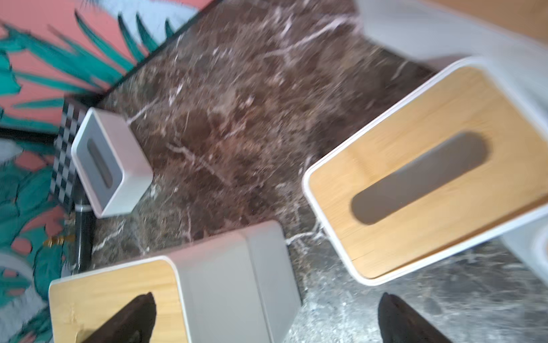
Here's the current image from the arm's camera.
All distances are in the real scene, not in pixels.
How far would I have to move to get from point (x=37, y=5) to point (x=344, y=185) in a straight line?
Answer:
about 50.7 centimetres
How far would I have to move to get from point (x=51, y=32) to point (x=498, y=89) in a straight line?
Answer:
about 60.9 centimetres
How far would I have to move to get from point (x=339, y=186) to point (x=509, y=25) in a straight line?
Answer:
about 15.4 centimetres
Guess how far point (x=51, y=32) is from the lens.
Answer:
about 37.4 centimetres
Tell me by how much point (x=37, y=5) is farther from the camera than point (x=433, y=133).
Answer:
about 13.0 centimetres
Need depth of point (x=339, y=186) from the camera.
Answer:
about 23.3 centimetres
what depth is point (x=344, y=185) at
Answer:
about 23.1 centimetres
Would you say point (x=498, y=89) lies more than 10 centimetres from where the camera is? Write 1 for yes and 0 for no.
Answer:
1
